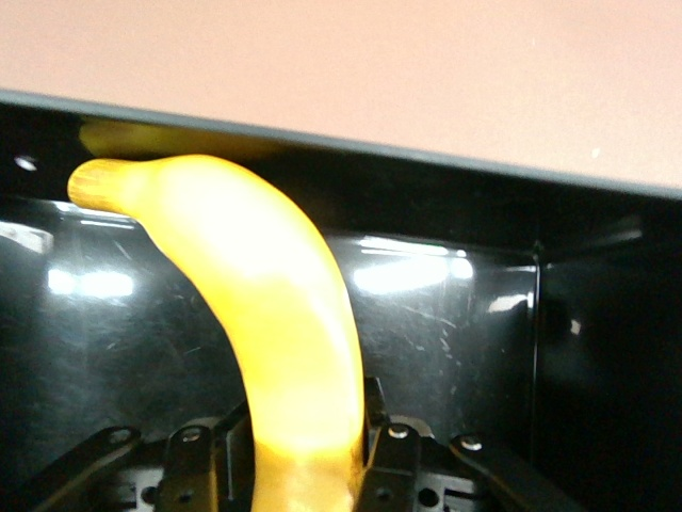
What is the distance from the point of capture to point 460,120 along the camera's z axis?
0.23m

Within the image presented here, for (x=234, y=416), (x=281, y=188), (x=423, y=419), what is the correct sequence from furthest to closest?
(x=423, y=419), (x=281, y=188), (x=234, y=416)

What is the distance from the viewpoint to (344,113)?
0.21 m

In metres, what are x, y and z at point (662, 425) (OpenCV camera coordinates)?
(0.129, 0.067, 0.166)

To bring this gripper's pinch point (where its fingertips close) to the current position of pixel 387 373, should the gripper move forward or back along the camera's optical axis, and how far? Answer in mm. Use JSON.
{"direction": "forward", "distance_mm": 52}

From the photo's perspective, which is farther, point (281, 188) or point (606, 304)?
point (606, 304)

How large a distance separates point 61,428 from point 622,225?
0.859ft

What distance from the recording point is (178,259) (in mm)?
110

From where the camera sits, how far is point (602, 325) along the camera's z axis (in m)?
0.19

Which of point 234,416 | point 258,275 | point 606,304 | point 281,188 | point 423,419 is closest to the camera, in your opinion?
point 258,275

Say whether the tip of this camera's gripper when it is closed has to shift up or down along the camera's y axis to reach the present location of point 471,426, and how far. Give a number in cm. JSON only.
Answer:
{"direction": "down", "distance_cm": 2.7}

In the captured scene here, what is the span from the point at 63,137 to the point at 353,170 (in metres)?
0.09

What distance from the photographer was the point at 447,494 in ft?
0.35

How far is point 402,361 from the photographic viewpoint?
0.715ft

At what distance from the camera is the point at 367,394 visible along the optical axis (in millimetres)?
146

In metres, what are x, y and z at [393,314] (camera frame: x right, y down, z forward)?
(0.026, 0.028, 0.219)

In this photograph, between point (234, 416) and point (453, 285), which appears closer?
point (234, 416)

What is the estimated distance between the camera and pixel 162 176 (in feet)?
0.35

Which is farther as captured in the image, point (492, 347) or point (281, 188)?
point (492, 347)

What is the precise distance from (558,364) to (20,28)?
311 mm

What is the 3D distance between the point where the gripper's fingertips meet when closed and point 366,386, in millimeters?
27

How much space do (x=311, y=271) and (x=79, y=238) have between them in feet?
0.49

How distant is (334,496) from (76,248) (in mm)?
168

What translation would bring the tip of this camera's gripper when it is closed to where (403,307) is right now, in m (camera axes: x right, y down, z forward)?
(0.042, -0.037, 0.056)

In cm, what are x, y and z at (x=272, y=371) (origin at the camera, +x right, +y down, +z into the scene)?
(-1.9, 2.9, 10.7)

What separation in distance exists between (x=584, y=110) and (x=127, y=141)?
24.3 cm

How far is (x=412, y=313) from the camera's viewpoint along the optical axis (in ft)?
0.73
